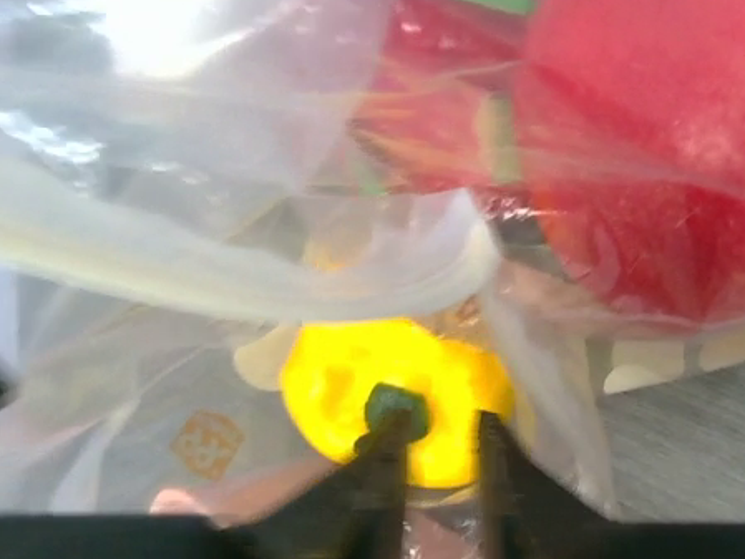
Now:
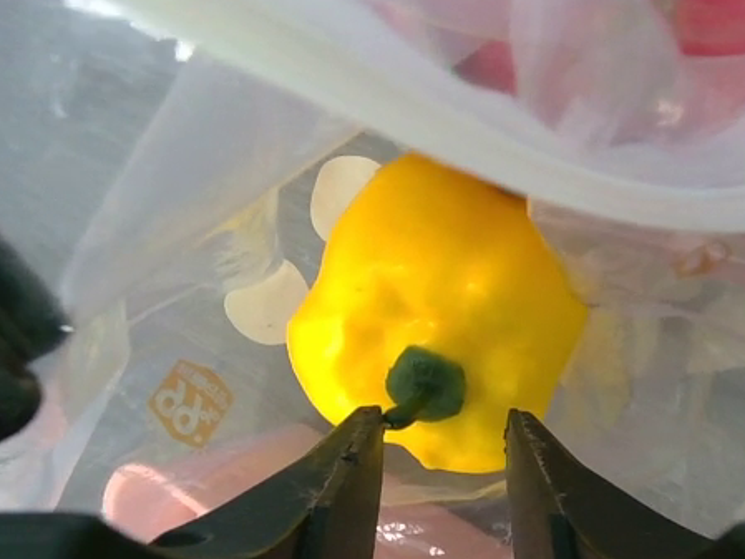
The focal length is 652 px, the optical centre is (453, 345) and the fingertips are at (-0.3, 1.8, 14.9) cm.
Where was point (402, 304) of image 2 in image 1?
[366, 350]
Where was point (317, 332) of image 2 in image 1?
[303, 378]
